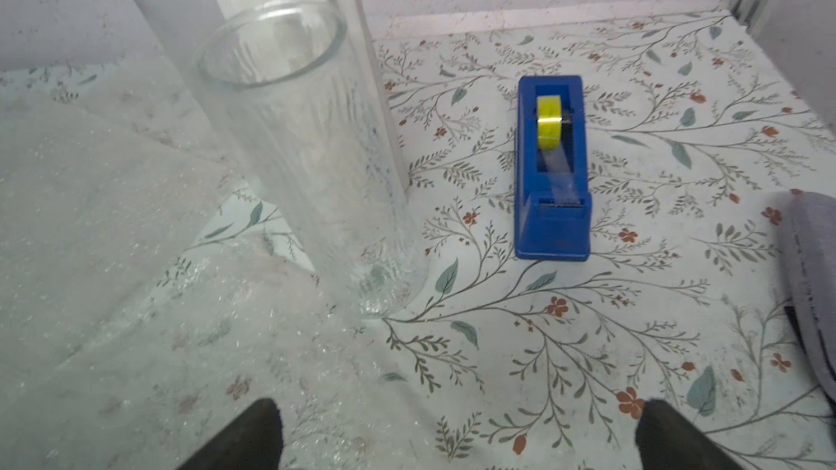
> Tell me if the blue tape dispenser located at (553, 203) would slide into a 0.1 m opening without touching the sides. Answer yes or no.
yes
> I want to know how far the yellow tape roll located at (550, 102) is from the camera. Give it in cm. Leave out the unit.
31
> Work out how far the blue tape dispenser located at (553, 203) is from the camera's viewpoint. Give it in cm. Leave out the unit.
27
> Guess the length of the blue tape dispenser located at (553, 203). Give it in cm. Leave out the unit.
16
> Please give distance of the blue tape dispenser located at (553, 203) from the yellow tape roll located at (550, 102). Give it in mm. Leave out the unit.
86
